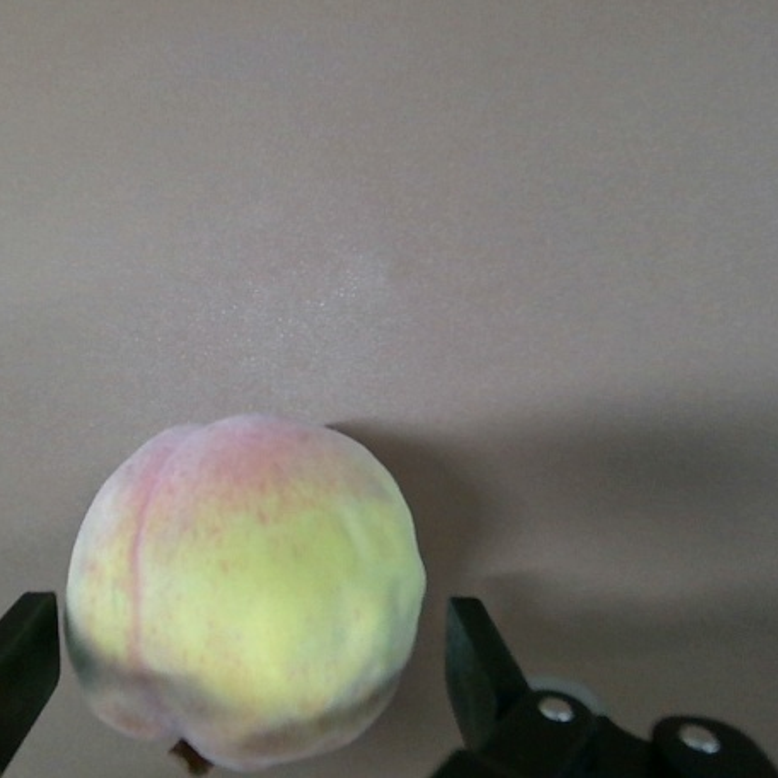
does the peach fall within 3 cm of gripper tips
(A) No
(B) Yes
A

